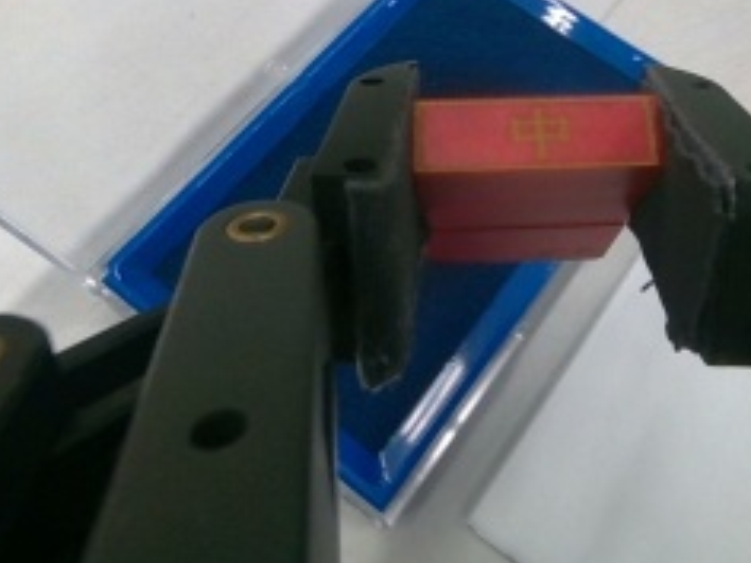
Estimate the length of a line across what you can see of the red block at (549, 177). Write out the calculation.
Real span ≈ 2.9 cm
Endpoints: (418, 180), (657, 175)
Span in the image = √((657 - 418)² + (180 - 175)²) = 239 px
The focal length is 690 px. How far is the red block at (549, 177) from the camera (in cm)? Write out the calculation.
Distance from the camera = focal length · real span / span in the image = 690 · 2.9 / 239 = 8.4 cm
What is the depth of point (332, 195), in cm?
7.4
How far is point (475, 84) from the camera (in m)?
0.184
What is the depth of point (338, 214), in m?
0.074
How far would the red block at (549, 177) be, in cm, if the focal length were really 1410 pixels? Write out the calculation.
Distance from the camera = focal length · real span / span in the image = 1410 · 2.9 / 239 = 17.1 cm
